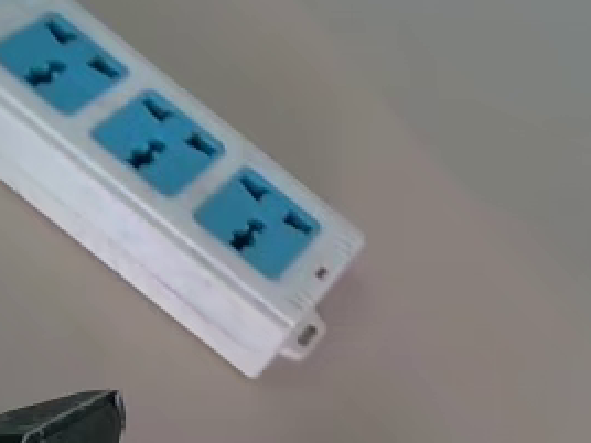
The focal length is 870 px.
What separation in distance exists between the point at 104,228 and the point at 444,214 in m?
0.174

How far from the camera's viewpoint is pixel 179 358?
291 mm

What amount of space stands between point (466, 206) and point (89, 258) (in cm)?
18.8

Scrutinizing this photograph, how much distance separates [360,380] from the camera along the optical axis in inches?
12.61

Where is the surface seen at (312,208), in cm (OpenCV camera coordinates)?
(0.6, -0.4, 30.3)

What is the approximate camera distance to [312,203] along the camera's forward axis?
305 mm

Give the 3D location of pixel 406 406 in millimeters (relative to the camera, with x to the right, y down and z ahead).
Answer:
(42, 70, 322)

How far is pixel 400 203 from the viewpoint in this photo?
0.388 metres

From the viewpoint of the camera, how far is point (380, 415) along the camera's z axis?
12.37 inches

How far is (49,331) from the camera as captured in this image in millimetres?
275

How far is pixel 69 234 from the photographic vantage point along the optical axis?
0.978 ft

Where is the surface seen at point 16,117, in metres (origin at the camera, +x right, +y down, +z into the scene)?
(-0.085, -0.031, 0.274)

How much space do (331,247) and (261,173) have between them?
35 millimetres

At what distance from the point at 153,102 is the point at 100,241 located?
0.051 metres

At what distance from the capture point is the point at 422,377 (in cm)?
33.4

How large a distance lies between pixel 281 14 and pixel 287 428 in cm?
21.7

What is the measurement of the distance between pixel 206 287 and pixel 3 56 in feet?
0.315

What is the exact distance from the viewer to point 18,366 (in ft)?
0.863
